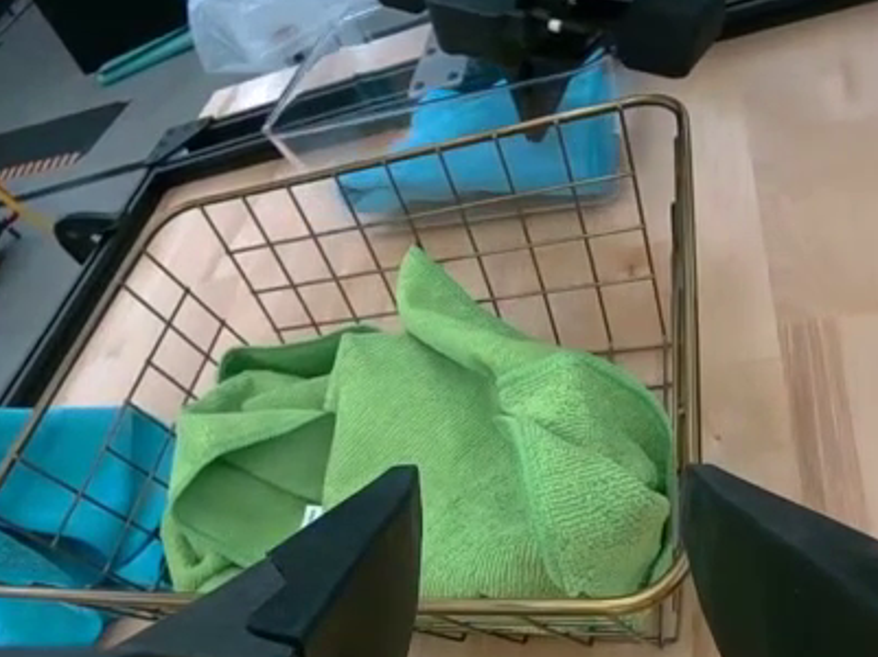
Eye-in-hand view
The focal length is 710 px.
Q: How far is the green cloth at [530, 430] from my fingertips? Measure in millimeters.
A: about 141 mm
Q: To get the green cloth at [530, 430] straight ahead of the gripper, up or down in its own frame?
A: down
